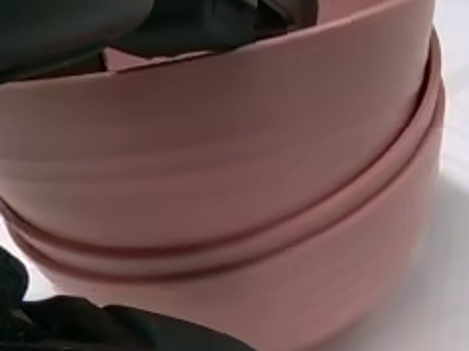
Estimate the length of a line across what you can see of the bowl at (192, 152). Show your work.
Real size ~ 9.9 cm
Edges: (4, 201), (428, 43)
Size in pixels = sqrt((428 - 4)**2 + (201 - 43)**2) = 452 px
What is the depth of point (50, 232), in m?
0.172
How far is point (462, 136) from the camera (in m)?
0.269
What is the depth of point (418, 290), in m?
0.220
